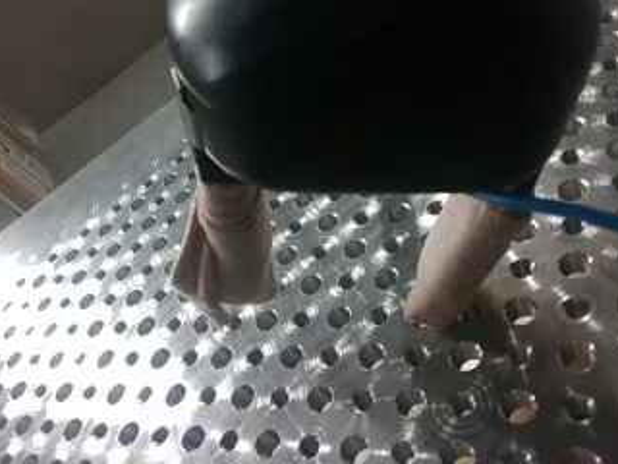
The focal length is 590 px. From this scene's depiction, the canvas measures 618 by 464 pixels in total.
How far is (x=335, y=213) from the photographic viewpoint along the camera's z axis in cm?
22.2

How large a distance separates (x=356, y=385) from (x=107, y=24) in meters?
2.37

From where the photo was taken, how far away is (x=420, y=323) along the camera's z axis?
172mm

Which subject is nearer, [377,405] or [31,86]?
[377,405]

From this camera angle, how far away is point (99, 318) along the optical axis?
0.814 feet

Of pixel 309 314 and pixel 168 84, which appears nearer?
pixel 309 314

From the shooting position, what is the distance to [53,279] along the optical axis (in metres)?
0.28

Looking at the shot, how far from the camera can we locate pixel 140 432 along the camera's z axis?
0.650 ft

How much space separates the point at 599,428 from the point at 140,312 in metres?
0.17

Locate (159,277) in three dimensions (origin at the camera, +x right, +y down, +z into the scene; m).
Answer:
(-0.063, 0.019, 0.247)

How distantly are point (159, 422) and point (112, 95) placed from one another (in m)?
2.18

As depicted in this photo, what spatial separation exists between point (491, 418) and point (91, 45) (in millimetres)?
2389

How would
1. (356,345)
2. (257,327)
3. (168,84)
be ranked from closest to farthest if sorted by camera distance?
(356,345) → (257,327) → (168,84)

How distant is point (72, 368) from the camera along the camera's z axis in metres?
0.23

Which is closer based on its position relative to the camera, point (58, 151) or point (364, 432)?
point (364, 432)

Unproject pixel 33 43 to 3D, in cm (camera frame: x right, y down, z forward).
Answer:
(-97.5, -66.7, 212.7)

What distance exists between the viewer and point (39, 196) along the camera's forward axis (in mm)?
1484

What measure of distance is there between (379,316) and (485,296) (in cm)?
3.3

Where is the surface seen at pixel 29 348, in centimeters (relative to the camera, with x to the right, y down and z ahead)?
(-12.1, 5.1, 25.7)

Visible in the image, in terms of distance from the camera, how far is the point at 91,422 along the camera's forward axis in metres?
0.21

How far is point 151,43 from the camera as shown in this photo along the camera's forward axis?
2.36 metres

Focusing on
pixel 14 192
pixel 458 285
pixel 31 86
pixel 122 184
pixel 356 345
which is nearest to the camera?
pixel 458 285

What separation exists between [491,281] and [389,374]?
0.133ft
